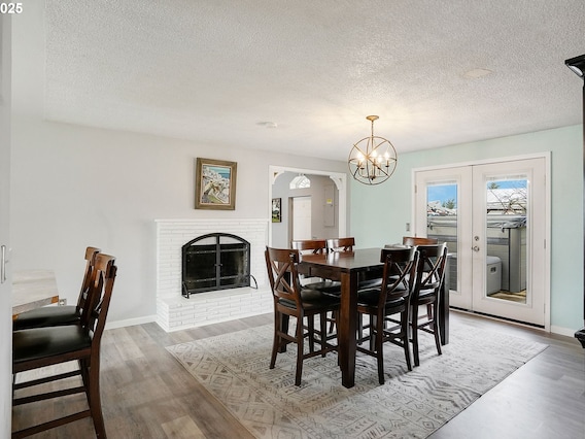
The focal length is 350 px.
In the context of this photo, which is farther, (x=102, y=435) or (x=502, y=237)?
(x=502, y=237)

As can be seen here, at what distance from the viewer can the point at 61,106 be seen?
11.1 feet

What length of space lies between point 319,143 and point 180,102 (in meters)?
2.18

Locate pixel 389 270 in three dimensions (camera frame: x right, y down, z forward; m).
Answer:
(0.77, 0.40, 2.77)

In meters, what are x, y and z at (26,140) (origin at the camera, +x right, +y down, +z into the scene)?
(-2.78, -0.83, 3.80)

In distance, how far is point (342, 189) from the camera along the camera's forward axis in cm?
657

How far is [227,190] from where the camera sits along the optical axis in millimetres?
5036

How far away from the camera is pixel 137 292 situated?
442 cm

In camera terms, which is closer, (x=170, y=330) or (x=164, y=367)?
(x=164, y=367)

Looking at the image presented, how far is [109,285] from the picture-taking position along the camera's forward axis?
6.52 feet

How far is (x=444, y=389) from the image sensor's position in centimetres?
266

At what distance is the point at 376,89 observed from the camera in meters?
2.81

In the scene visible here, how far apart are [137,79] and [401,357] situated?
10.7 ft

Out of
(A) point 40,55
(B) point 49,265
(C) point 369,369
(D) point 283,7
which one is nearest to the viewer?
(D) point 283,7

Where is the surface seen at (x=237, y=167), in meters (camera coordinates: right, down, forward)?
(-0.80, -0.76, 5.16)

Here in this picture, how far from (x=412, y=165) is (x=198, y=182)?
327 centimetres

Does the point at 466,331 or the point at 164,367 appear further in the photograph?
the point at 466,331

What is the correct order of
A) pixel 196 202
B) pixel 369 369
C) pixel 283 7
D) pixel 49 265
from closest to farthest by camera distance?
pixel 283 7, pixel 369 369, pixel 49 265, pixel 196 202

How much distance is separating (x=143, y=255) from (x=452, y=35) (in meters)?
3.99

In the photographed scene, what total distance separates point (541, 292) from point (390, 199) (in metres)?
2.48

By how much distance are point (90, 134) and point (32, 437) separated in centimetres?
308

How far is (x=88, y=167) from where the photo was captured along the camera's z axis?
410 centimetres

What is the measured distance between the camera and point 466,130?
413 centimetres
